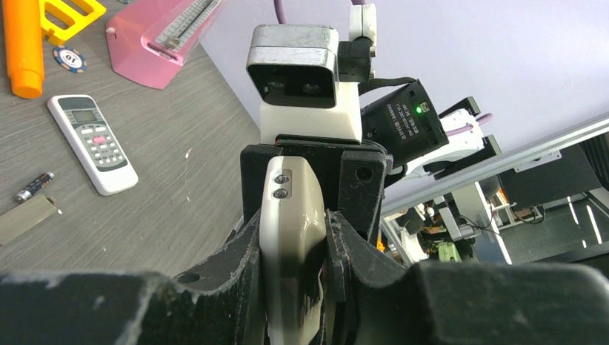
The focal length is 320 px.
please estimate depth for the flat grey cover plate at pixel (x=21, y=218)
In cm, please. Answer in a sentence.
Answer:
That's 31.2 cm.
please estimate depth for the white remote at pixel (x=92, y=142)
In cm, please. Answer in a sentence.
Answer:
That's 39.7 cm.
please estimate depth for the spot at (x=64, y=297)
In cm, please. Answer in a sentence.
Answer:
That's 3.2 cm.
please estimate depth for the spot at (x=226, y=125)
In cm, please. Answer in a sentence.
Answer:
That's 70.2 cm.
